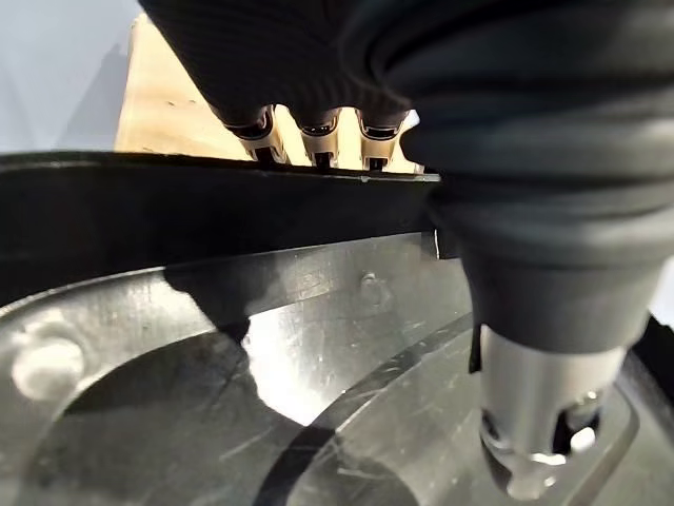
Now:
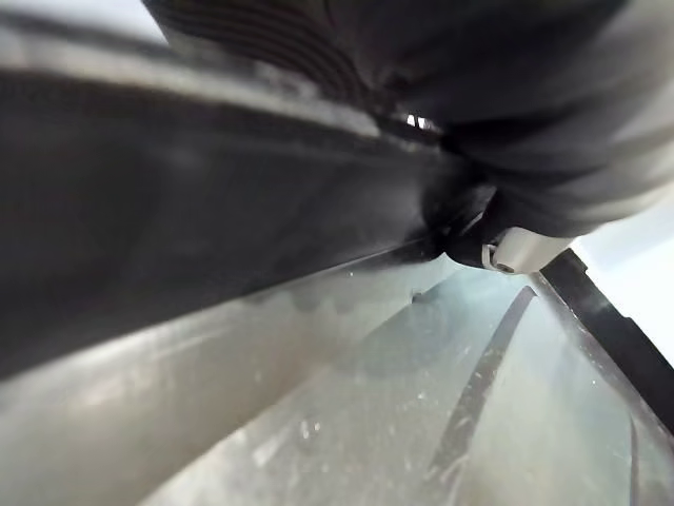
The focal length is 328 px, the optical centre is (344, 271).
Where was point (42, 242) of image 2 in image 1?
on the gripper
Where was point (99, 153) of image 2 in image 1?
on the gripper
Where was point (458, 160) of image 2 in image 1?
on the gripper
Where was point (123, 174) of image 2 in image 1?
on the gripper
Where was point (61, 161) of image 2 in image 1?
on the gripper
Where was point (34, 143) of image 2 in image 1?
on the gripper
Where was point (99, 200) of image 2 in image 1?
on the gripper
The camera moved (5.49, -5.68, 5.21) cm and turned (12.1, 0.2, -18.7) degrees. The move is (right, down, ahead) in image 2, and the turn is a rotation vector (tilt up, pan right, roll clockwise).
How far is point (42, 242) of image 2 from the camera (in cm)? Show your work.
Same point in image 1: it moves with the camera, so can't triangulate
Estimated depth ≈ 3.5 cm
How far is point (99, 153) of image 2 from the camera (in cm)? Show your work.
Same point in image 1: it moves with the camera, so can't triangulate
Estimated depth ≈ 3.2 cm
